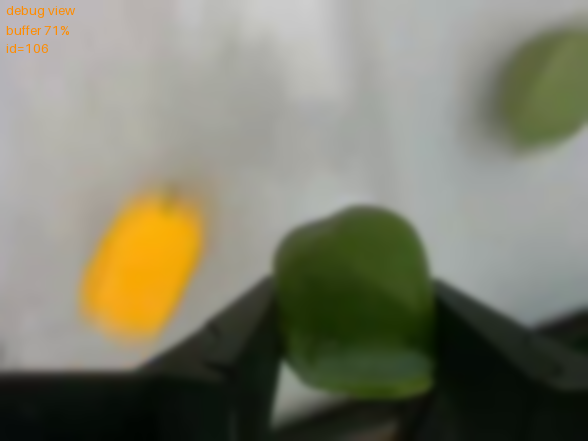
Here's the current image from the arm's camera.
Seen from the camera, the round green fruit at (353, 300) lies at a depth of 3 in.
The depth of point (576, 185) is 9 in.
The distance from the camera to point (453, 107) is 8 in.
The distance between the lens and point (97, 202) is 8 in.
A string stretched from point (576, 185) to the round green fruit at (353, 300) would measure 8 in.
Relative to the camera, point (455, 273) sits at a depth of 9 in.
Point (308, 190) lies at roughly 8 in from the camera.
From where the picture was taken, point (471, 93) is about 8 in away.
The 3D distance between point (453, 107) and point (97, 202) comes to 7 in.
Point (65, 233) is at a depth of 8 in.
